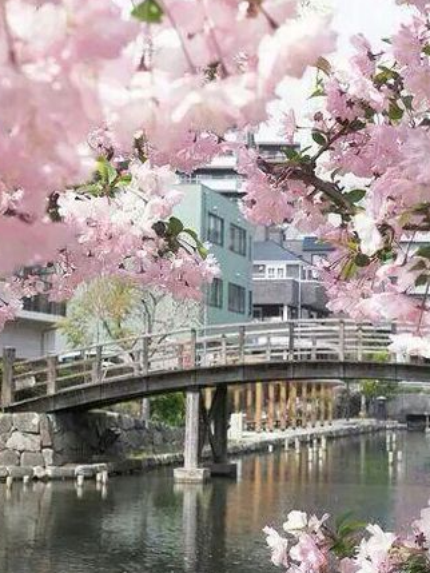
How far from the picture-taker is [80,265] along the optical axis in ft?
15.1

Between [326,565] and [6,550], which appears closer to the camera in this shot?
[326,565]

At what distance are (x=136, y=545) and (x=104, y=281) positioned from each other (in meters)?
15.9

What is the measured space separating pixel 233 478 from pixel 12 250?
73.9 feet

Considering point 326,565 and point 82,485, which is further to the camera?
point 82,485

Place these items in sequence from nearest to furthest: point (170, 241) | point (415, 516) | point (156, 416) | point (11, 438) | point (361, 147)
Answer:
point (361, 147) < point (170, 241) < point (415, 516) < point (11, 438) < point (156, 416)

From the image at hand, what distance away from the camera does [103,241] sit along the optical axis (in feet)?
13.8

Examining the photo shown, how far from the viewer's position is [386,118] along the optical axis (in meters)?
3.40

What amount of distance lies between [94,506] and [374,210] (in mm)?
15571

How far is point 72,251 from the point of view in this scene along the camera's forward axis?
4285 millimetres

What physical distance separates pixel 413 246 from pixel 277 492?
60.7 feet

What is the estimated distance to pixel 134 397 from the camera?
2278cm

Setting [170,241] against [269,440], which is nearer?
[170,241]

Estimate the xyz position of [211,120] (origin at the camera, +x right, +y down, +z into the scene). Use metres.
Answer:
(0.00, -0.19, 1.28)

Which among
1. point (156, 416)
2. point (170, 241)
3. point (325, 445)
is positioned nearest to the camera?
point (170, 241)

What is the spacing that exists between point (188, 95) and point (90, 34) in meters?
0.15

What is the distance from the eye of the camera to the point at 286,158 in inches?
136

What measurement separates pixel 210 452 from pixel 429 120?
952 inches

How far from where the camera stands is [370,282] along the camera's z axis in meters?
3.27

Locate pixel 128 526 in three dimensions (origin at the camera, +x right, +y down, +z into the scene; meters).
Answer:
(-1.16, 3.23, 15.37)

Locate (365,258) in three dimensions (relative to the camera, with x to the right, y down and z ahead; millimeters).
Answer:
(398, -74, 3034)

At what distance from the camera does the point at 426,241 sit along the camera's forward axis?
2513mm

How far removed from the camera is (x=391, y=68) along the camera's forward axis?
343 cm
